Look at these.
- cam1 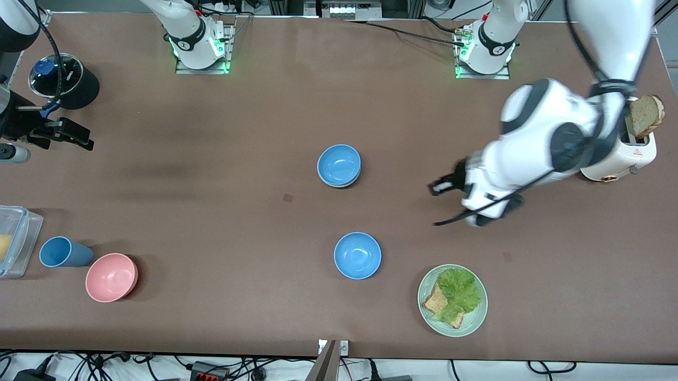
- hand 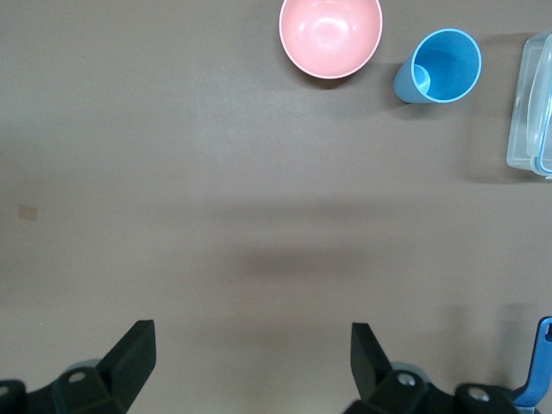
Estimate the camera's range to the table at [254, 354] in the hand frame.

57.5 centimeters.

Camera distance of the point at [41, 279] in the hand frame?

55.4 centimeters.

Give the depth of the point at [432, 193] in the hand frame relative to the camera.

52.5 centimeters.

